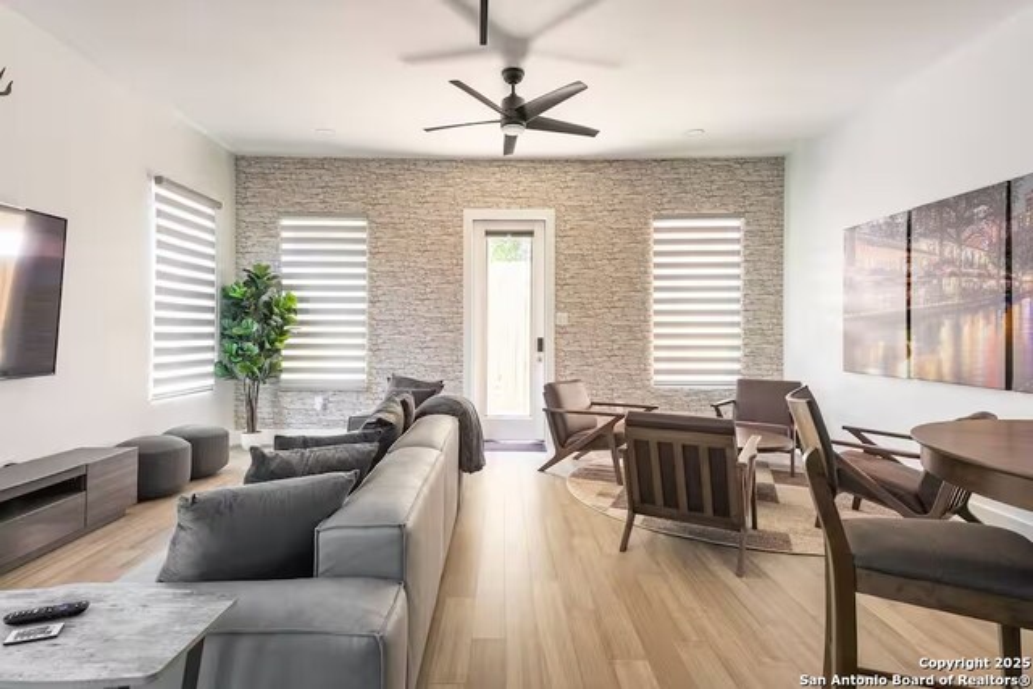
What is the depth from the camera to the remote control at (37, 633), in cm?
106.3
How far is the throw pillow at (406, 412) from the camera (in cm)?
315.2
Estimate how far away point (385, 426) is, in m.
2.691
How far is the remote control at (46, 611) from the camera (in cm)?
114.2
